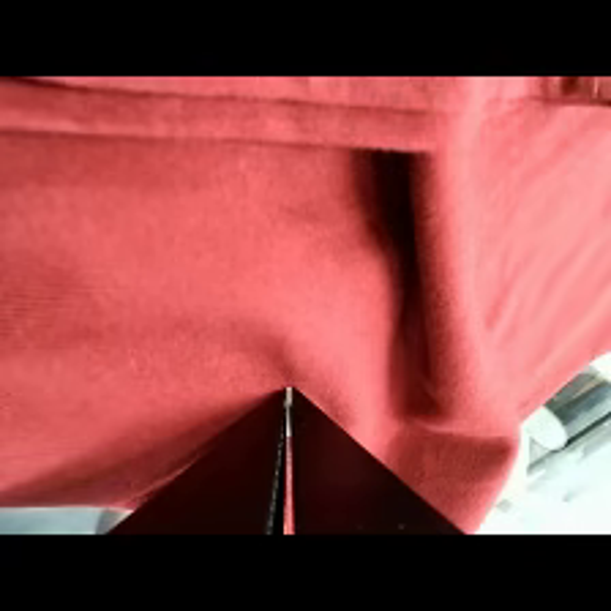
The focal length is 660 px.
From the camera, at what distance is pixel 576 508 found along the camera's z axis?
0.48 meters

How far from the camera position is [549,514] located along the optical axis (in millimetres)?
454

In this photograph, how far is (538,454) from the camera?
16.71 inches

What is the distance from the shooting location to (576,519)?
0.48 m

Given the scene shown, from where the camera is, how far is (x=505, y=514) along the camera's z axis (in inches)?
16.53
